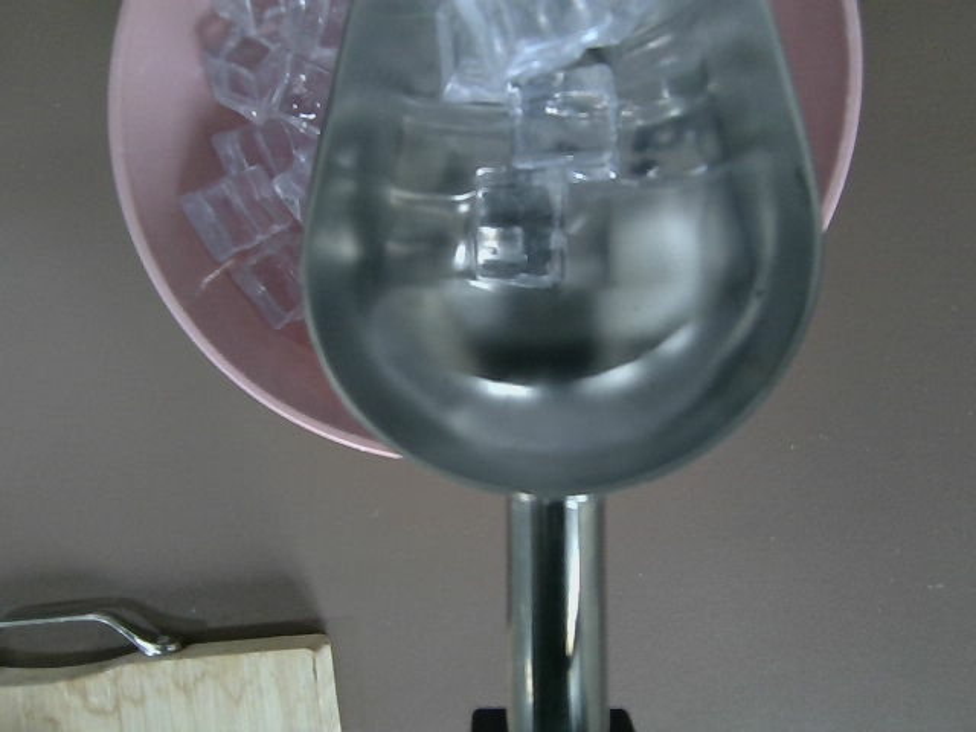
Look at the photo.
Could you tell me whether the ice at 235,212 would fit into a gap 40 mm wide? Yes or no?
yes
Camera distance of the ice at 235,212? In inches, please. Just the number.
8.6
